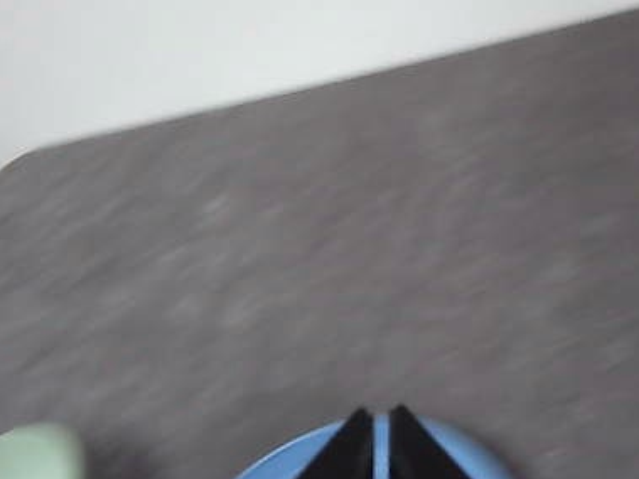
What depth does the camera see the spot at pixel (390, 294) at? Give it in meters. 0.537
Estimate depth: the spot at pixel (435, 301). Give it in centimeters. 51.3
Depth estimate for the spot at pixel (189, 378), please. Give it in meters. 0.565
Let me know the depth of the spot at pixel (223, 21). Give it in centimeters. 84.2
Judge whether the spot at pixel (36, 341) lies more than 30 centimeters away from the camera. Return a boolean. True
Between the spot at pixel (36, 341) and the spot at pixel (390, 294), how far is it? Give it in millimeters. 344
